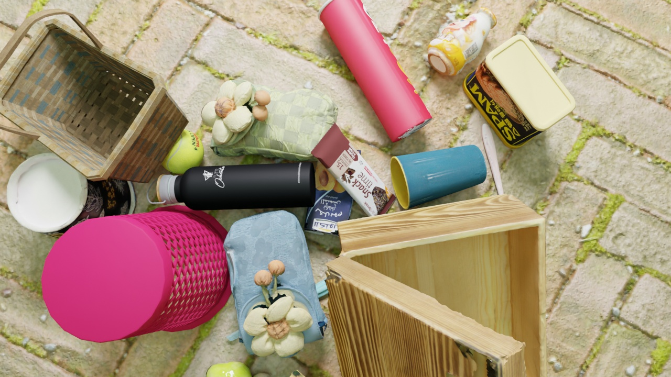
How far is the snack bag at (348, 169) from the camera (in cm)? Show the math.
Opposite edges: (321, 138), (387, 210)
Actual span parallel to the image plane ≈ 13.7 cm
Apparent span = sqrt((387 - 321)^2 + (210 - 138)^2) = 98 px
Focal length ≈ 480 px
Distance = focal length * actual span / apparent span = 480 * 13.7 / 98 = 67.1 cm
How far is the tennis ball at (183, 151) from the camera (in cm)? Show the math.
Opposite edges: (196, 134), (171, 172)
Actual span parallel to the image plane ≈ 6.6 cm
Apparent span = sqrt((196 - 171)^2 + (172 - 134)^2) = 45 px
Distance = focal length * actual span / apparent span = 480 * 6.6 / 45 = 70.4 cm
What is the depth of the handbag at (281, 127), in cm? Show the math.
Opposite edges: (217, 98), (337, 115)
Actual span parallel to the image plane ≈ 16.8 cm
Apparent span = sqrt((337 - 217)^2 + (115 - 98)^2) = 121 px
Distance = focal length * actual span / apparent span = 480 * 16.8 / 121 = 66.6 cm
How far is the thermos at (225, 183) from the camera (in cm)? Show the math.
Opposite edges: (155, 188), (315, 183)
Actual span parallel to the image plane ≈ 21.9 cm
Apparent span = sqrt((315 - 155)^2 + (188 - 183)^2) = 160 px
Distance = focal length * actual span / apparent span = 480 * 21.9 / 160 = 65.7 cm
